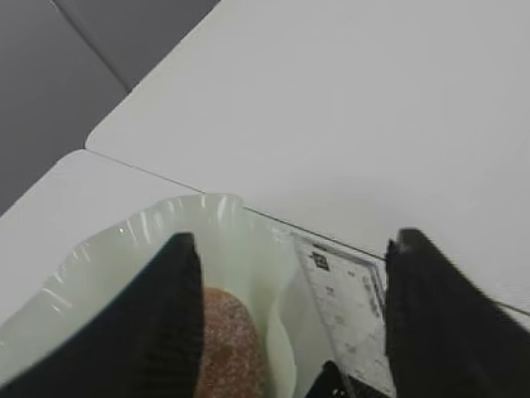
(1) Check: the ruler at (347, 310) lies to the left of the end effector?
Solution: no
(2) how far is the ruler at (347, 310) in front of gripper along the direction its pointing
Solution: Roughly 0.029 metres.
